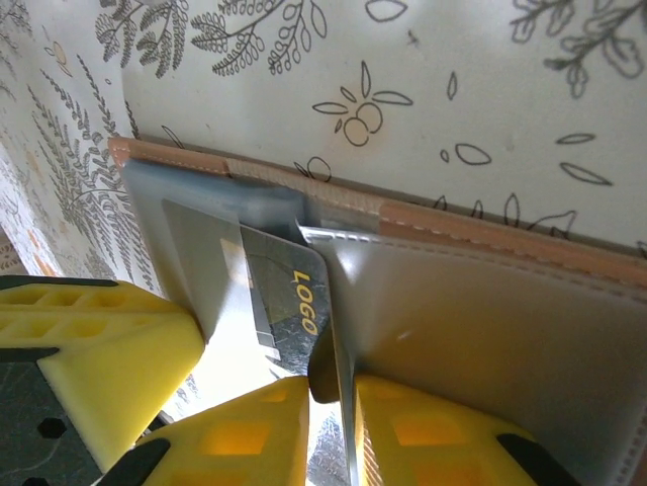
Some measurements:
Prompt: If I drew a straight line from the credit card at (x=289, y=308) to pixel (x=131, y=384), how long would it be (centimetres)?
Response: 5 cm.

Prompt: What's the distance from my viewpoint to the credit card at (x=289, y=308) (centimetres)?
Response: 9 cm.

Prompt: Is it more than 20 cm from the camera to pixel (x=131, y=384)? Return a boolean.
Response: False

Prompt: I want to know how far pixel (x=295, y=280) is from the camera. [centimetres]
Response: 9 cm.

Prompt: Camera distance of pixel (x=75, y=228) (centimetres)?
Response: 23 cm.

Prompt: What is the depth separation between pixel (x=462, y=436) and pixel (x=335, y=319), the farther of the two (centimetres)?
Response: 2 cm.

